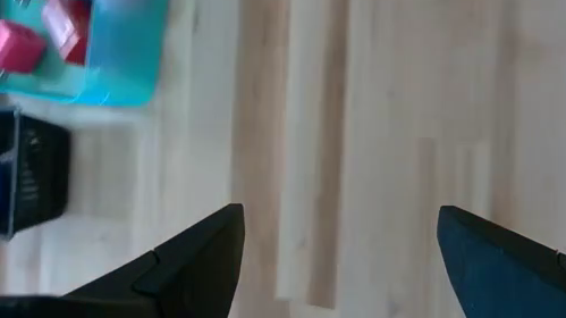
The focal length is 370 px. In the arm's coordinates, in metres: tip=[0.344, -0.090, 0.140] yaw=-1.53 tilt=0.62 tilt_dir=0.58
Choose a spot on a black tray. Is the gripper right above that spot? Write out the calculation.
Black tray: pixel (26, 177)
Where the gripper would land: (395, 227)
Offset right in the picture ≈ -0.301 m
Offset up in the picture ≈ 0.043 m
Picture right, in the arm's axes = (cos(yaw), sin(yaw)) = (cos(-1.53), sin(-1.53)) = (0.041, -0.999)
Picture up, in the arm's axes = (-sin(yaw), cos(yaw)) = (0.999, 0.041)
Move = offset right * picture right + offset up * picture up = -0.301 * (0.041, -0.999) + 0.043 * (0.999, 0.041) = (0.031, 0.302) m
Target = tip + move = (0.344, -0.090) + (0.031, 0.302) = (0.375, 0.212) m
Distance to move = sqrt(0.031^2 + 0.302^2) = 0.304 m
Lined up (within 0.02 m)? 0.304 >= 0.02, so no
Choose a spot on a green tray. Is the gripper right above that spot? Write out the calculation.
Green tray: pixel (123, 81)
Where the gripper would land: (395, 227)
Offset right in the picture ≈ -0.192 m
Offset up in the picture ≈ 0.110 m
Picture right, in the arm's axes = (cos(yaw), sin(yaw)) = (cos(-1.53), sin(-1.53)) = (0.041, -0.999)
Picture up, in the arm's axes = (-sin(yaw), cos(yaw)) = (0.999, 0.041)
Move = offset right * picture right + offset up * picture up = -0.192 * (0.041, -0.999) + 0.110 * (0.999, 0.041) = (0.102, 0.196) m
Target = tip + move = (0.344, -0.090) + (0.102, 0.196) = (0.446, 0.106) m
Distance to move = sqrt(0.102^2 + 0.196^2) = 0.221 m
Lined up (within 0.02 m)? 0.221 >= 0.02, so no
